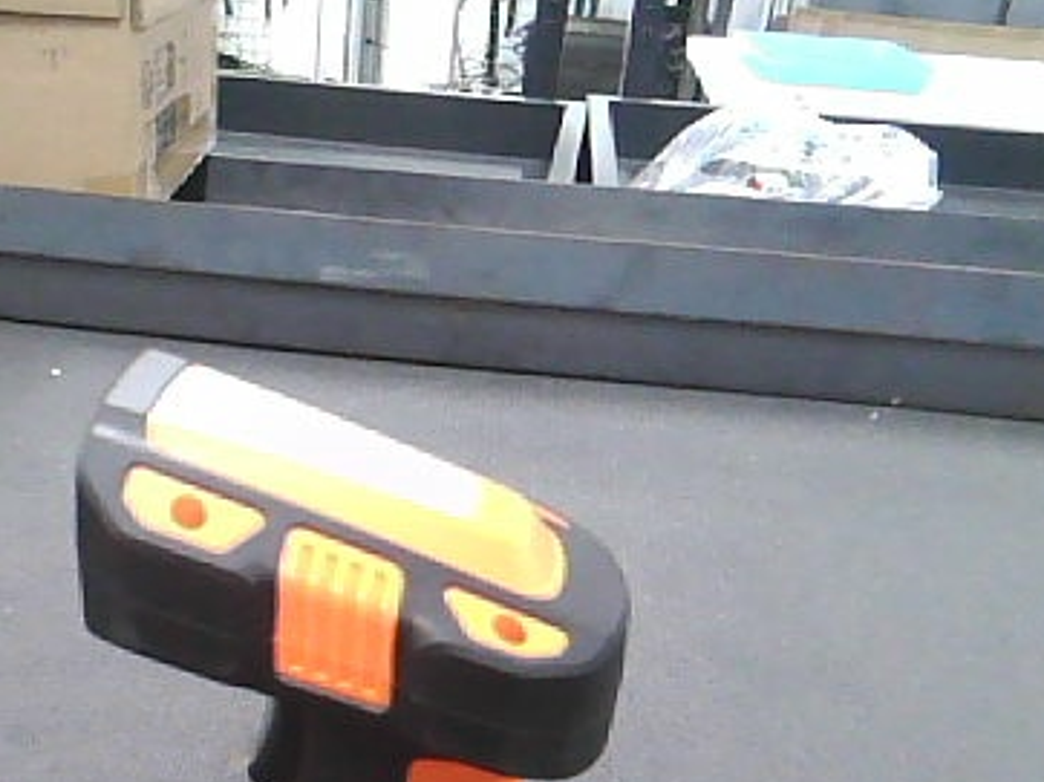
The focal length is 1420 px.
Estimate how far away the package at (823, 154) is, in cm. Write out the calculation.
True span ≈ 26.5 cm
Opposite edges: (670, 142), (935, 164)
Span in the image = sqrt((935 - 670)^2 + (164 - 142)^2) = 266 px
Distance = focal length * true span / span in the image = 1420 * 26.5 / 266 = 141.5 cm
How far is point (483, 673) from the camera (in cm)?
24.2
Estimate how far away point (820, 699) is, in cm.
52.5
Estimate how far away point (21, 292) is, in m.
0.832
